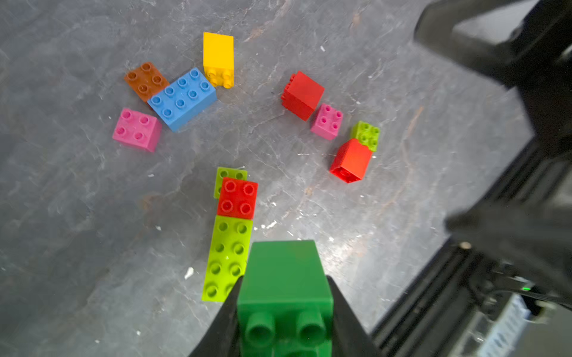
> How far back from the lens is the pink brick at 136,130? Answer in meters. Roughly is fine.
0.20 meters
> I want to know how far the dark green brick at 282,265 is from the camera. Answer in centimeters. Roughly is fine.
8 centimeters
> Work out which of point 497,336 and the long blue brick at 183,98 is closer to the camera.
The long blue brick at 183,98
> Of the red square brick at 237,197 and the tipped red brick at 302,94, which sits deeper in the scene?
The tipped red brick
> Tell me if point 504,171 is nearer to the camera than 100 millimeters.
No
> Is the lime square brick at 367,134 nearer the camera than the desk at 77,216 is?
No
